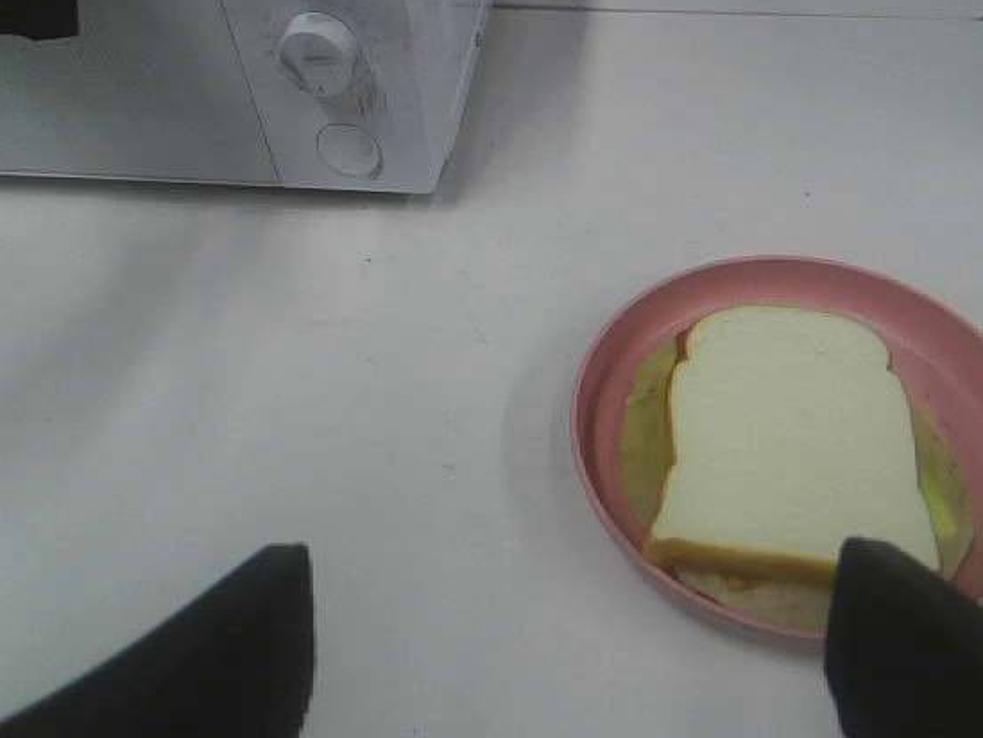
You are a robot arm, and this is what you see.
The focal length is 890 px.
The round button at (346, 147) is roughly 35 mm across.
